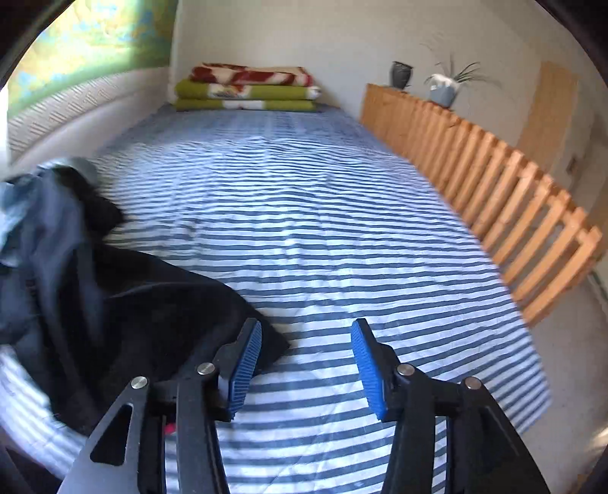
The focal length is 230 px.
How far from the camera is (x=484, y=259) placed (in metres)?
0.430

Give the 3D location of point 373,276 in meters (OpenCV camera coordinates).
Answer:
(0.106, 0.020, 0.355)

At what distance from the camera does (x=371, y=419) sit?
0.208 meters

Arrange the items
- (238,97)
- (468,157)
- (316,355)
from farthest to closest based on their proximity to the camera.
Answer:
(238,97)
(468,157)
(316,355)

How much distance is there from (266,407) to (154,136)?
3.412 ft

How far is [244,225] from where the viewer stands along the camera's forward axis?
392mm

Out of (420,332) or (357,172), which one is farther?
(357,172)

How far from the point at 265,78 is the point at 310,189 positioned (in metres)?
1.053

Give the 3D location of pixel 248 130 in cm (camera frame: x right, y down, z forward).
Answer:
(-22.5, -52.9, 80.9)

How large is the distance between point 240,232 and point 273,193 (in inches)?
5.18

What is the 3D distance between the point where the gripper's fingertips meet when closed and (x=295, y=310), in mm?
168

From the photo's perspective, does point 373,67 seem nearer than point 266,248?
No

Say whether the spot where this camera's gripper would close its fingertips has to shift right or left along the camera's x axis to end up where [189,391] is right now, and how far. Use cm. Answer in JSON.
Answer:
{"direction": "left", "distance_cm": 3.7}

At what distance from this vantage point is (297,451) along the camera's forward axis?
17.9 centimetres

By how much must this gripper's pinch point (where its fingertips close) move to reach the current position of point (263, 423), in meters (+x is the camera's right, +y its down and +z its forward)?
(-0.043, 0.126, 0.066)

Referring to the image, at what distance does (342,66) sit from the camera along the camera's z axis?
1.279 metres

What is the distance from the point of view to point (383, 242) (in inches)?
16.25

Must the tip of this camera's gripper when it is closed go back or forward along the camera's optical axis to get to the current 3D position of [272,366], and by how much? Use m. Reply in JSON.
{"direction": "forward", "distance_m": 0.112}

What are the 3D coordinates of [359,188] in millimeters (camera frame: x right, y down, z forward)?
(133, -181, 539)

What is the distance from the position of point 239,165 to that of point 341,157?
0.316m

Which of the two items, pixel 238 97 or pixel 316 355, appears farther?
pixel 238 97

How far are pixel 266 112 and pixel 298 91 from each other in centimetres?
22.7

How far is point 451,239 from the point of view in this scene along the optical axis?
46.0 cm

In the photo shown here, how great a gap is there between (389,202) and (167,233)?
0.475m

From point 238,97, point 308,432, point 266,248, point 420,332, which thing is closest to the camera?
point 308,432

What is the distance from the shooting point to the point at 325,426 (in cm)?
20.1

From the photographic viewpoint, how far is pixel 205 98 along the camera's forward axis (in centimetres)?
103.7
